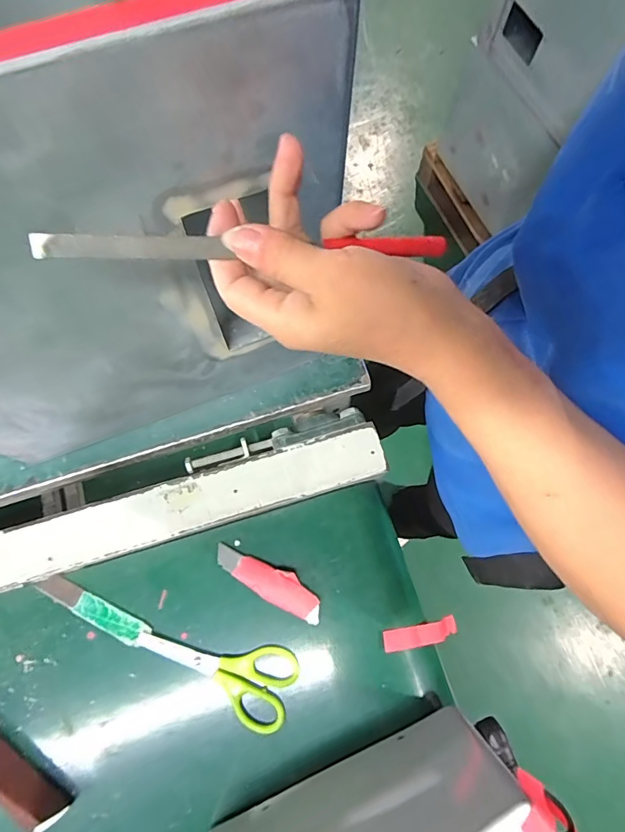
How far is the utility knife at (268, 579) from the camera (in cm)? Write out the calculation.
Edges: (217, 553), (319, 608)
True span across the line of sight: about 9.9 cm
Span in pixels = sqrt((319 - 217)^2 + (608 - 553)^2) = 116 px
Focal length: about 450 px
Depth = focal length * true span / span in pixels = 450 * 9.9 / 116 = 38.4 cm
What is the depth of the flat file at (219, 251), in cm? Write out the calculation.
Edges: (28, 246), (446, 246)
True span across the line of sight: about 19.1 cm
Span in pixels = 446 - 28 = 418 px
Depth = focal length * true span / span in pixels = 450 * 19.1 / 418 = 20.6 cm
